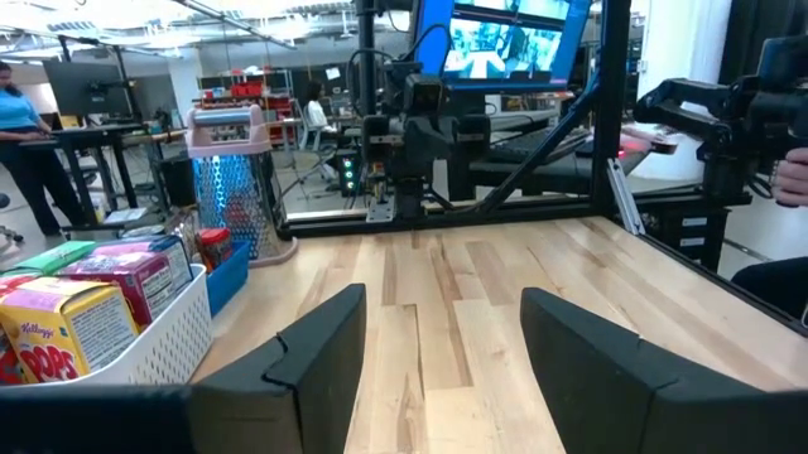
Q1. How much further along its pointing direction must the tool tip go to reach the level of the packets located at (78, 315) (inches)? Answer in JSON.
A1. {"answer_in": 5.6}

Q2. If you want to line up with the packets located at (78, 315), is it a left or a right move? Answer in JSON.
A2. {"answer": "left"}

